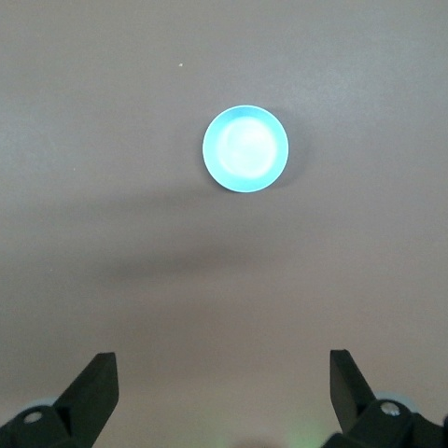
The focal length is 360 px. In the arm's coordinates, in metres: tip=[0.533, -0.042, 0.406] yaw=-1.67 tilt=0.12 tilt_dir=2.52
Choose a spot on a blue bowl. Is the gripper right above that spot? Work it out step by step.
Blue bowl: at (246, 145)
Spot straight below the gripper: (253, 205)
Gap right in the picture ≈ -0.009 m
Gap up in the picture ≈ 0.093 m
Picture right, in the arm's axes = (cos(yaw), sin(yaw)) = (cos(-1.67), sin(-1.67)) = (-0.099, -0.995)
Picture up, in the arm's axes = (-sin(yaw), cos(yaw)) = (0.995, -0.099)
Move = gap right × picture right + gap up × picture up = -0.009 × (-0.099, -0.995) + 0.093 × (0.995, -0.099) = (0.093, 0.000) m
New position = tip + move = (0.533, -0.042) + (0.093, 0.000) = (0.626, -0.042) m
Distance to move = √(0.093² + 0.000²) = 0.093 m
Lined up (within 0.02 m)? 0.093 ≥ 0.02, so no
